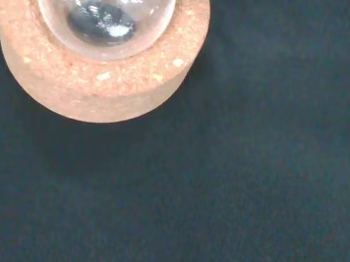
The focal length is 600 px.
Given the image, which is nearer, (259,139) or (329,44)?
(259,139)

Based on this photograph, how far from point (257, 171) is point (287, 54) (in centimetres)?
5.6

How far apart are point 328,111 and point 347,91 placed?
1.3 cm

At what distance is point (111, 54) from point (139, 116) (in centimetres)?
3.4

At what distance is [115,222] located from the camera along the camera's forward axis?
0.218 metres

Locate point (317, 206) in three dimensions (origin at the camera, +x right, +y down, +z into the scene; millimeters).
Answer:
(55, 29, 237)

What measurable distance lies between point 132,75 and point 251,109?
0.060m

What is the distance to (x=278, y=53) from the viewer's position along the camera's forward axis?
0.257 m

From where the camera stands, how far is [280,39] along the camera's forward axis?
0.259 metres

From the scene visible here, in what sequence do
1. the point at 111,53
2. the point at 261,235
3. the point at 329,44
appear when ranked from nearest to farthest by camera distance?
the point at 111,53
the point at 261,235
the point at 329,44

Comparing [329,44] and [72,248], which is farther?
[329,44]

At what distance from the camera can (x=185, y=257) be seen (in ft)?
0.719

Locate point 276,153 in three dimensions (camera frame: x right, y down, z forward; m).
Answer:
(0.040, 0.009, 0.241)

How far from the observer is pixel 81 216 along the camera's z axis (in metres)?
0.216

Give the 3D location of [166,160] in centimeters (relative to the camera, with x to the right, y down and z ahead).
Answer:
(-0.3, 1.1, 23.0)

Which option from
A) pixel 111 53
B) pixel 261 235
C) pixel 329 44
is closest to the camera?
pixel 111 53

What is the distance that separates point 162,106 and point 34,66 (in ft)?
0.186

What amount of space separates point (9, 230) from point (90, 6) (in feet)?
0.271

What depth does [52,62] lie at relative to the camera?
0.203 metres

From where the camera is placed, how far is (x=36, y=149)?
220 mm

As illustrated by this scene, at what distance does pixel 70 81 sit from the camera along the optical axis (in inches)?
7.97

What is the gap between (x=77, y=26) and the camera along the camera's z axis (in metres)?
0.204
